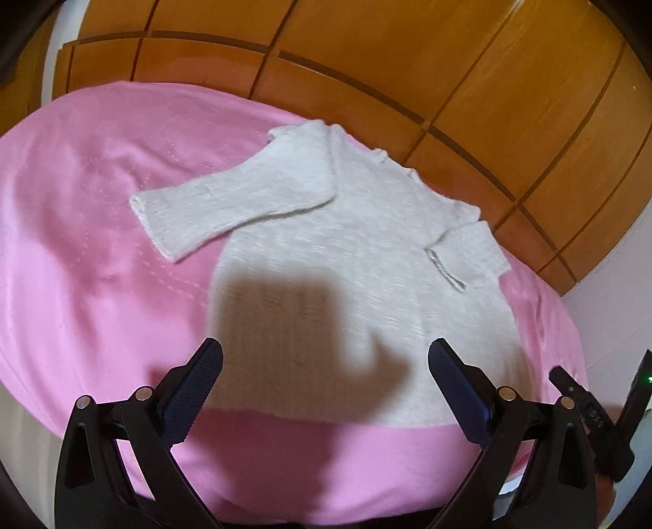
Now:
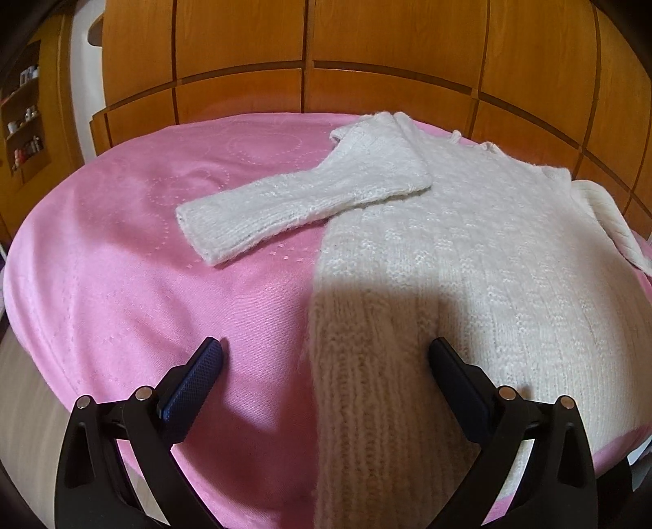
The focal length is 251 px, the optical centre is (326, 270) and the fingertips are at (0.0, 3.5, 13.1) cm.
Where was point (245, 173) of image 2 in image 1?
[164, 172]
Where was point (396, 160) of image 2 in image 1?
[309, 172]
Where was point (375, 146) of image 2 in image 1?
[295, 155]
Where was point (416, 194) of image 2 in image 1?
[317, 207]
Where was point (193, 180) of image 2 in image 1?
[118, 171]
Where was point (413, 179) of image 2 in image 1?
[317, 196]
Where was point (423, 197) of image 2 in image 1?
[320, 211]
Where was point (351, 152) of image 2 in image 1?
[274, 157]
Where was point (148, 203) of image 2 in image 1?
[76, 192]
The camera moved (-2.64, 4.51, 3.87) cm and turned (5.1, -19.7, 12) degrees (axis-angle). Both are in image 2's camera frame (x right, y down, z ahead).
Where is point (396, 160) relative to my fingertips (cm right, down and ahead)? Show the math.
Match in image 1: (309, 172)
Lens distortion: too large to triangulate
Depth by eye ~ 27.3 cm
Right of the camera ~ 8.3 cm
Down from the camera ~ -13.3 cm
From the fingertips = (right, down, depth) - fingertips = (8.3, -13.3, 27.3) - (0.0, 3.5, 13.1) = (8.3, -16.8, 14.2) cm
Is that point where the fingertips would close? no
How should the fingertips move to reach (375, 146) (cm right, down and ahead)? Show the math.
Match in image 1: (295, 155)
Lens distortion: too large to triangulate
Depth by eye ~ 28.6 cm
Right of the camera ~ 6.2 cm
Down from the camera ~ -15.7 cm
From the fingertips = (right, down, depth) - fingertips = (6.2, -15.7, 28.6) - (0.0, 3.5, 13.1) = (6.2, -19.2, 15.5) cm
Is that point where the fingertips would close? no
